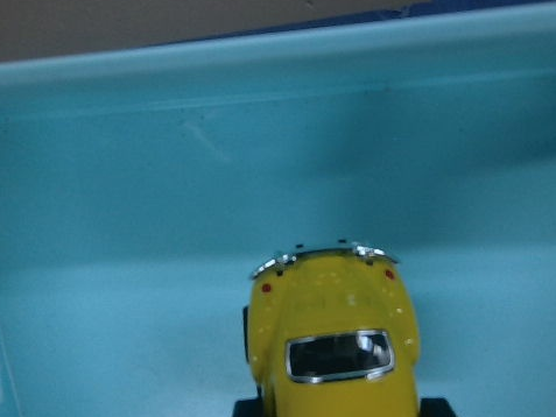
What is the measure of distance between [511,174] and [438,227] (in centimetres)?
3.0

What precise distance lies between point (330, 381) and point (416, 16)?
0.12 m

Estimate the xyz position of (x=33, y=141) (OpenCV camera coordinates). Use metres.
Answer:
(-0.093, -0.025, 0.212)

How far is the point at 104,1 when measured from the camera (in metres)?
0.20

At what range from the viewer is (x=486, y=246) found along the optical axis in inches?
7.52

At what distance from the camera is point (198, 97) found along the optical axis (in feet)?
0.63

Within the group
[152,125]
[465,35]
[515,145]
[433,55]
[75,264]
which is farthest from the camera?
[75,264]

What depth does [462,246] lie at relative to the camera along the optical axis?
19.3 cm

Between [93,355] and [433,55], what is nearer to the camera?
[433,55]

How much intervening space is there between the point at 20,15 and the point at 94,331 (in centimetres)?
12.6

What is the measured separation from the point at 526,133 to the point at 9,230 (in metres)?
0.20

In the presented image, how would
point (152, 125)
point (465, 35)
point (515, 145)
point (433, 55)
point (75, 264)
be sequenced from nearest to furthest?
point (465, 35)
point (433, 55)
point (515, 145)
point (152, 125)
point (75, 264)

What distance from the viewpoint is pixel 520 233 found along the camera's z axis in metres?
0.19

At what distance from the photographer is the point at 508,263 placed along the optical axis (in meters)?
0.19

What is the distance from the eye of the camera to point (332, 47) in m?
0.10

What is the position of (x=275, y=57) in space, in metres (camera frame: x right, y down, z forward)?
(0.000, -0.027, 0.100)

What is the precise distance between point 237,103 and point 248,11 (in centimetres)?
3.2

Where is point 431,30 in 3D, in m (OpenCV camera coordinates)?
(0.026, -0.030, 0.093)

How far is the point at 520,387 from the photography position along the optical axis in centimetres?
20.1

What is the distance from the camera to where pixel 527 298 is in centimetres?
19.3

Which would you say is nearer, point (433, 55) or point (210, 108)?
point (433, 55)

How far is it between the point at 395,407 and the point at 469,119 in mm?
99

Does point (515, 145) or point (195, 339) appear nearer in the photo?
point (515, 145)
